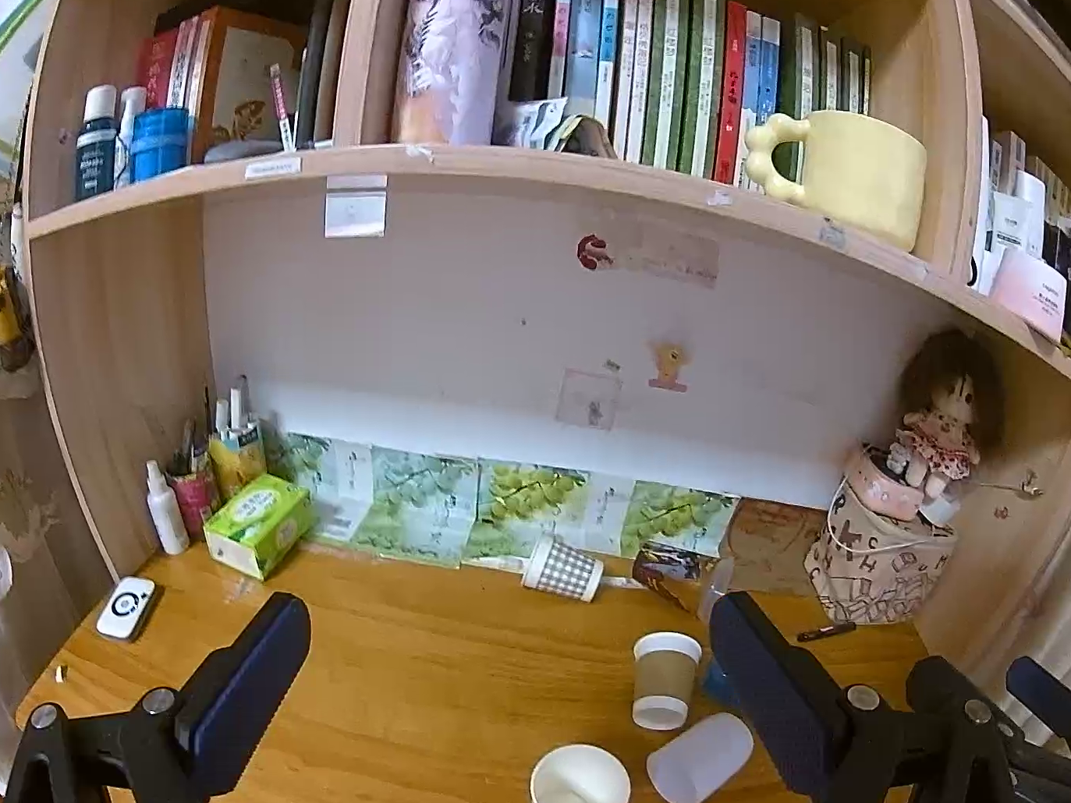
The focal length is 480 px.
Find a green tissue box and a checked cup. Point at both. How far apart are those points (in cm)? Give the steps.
Green tissue box: at (257, 524), depth ~ 52.0 cm
Checked cup: at (562, 568), depth ~ 53.4 cm
Offset across the image ~ 36.5 cm
Depth offset = 53.4 - 52.0 = 1.4 cm
Straight-line distance = sqrt(offset across the image**2 + depth offset**2) = sqrt(36.5**2 + 1.4**2) = 36.5 cm
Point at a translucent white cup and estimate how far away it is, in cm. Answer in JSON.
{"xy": [699, 758], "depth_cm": 32.2}
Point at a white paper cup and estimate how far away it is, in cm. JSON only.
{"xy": [579, 792], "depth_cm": 32.1}
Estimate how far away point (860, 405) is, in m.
0.52
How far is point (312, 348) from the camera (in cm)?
59.0
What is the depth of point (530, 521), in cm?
67.4
